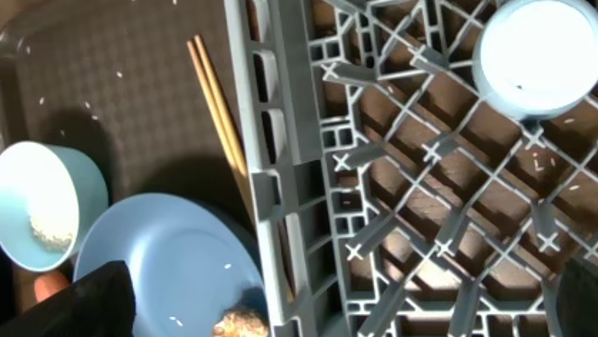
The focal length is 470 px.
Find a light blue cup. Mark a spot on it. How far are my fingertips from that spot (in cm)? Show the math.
Where the fingertips would meet: at (348, 299), depth: about 9.5 cm
Light blue cup: at (44, 174), depth: about 45.4 cm
Forward = object depth - fingertip depth = 45.4 - 9.5 = 35.9 cm
Right of the fingertips: about -30.1 cm
Down from the fingertips: about 1.1 cm
Total distance = sqrt(forward^2 + right^2 + down^2) = sqrt(35.9^2 + (-30.1)^2 + 1.1^2) = 46.9 cm
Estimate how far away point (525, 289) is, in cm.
32.4
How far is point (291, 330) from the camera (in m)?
0.297
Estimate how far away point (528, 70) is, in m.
0.218
